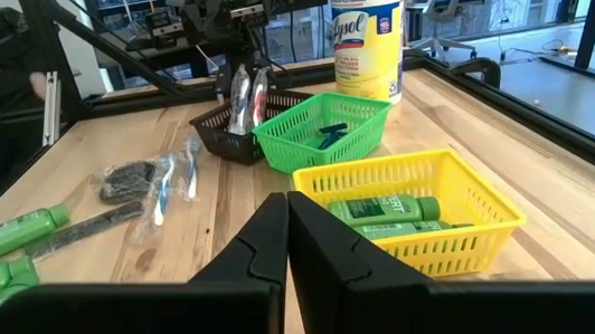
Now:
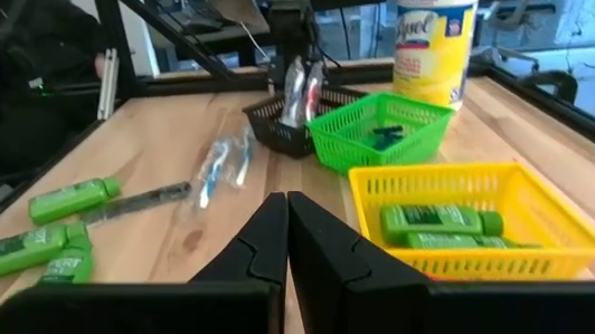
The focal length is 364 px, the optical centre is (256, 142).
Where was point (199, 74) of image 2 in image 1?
[147, 90]
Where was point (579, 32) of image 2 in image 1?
[507, 20]
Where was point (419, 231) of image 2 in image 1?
[364, 224]
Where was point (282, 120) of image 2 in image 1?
[230, 128]
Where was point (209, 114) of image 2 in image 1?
[159, 129]
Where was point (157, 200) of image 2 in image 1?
[108, 223]
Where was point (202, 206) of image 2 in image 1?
[157, 223]
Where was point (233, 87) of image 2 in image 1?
[182, 100]
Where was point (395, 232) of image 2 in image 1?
hidden
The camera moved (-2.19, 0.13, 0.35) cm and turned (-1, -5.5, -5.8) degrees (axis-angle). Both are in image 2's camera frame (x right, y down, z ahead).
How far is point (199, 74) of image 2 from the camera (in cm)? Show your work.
Match in image 1: (147, 90)
Lens distortion: small
With the camera's turn undone = (147, 90) rotated by (1, 5.5, 5.8) degrees = (190, 76)
Parallax in x = 190 − 199 = -9 px, too small to triangulate
Depth ≈ 83.5 cm
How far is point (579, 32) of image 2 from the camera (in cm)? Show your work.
Match in image 1: (507, 20)
Lens distortion: small
With the camera's turn undone = (507, 20) rotated by (1, 5.5, 5.8) degrees = (577, 33)
Parallax in x = 577 − 579 = -2 px, too small to triangulate
Depth ≈ 315.6 cm
